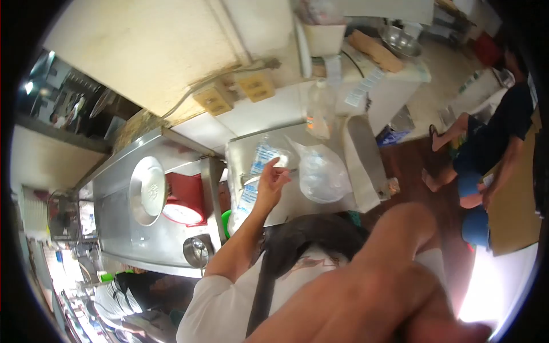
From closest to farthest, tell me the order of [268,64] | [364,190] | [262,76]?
[268,64]
[262,76]
[364,190]

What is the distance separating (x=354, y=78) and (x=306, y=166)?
0.349 m

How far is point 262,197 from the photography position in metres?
0.453

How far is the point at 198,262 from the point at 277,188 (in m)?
0.648

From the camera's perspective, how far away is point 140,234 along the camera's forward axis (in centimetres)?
88.9

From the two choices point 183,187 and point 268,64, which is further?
point 183,187

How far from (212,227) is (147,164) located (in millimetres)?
408

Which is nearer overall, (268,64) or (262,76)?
(268,64)

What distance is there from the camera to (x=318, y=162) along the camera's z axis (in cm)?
37.1

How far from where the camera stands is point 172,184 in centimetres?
62.6

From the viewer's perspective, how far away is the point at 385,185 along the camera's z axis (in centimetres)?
67.8

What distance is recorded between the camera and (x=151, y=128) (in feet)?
1.934

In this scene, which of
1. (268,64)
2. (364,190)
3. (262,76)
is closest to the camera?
(268,64)

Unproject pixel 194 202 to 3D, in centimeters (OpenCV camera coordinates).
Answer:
(-37.7, 13.1, 72.0)

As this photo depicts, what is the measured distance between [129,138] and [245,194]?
646 millimetres

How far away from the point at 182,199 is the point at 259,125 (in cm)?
45.2

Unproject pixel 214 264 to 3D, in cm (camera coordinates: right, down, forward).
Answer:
(-16.7, 23.9, 39.6)

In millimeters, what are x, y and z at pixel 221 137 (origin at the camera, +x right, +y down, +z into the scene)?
(-256, -164, 759)

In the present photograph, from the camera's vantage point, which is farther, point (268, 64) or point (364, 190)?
point (364, 190)

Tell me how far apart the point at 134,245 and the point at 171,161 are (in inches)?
32.48

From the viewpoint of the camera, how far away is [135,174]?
0.560 metres

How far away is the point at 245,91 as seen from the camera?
420 mm

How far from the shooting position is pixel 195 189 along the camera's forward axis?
75.7 centimetres
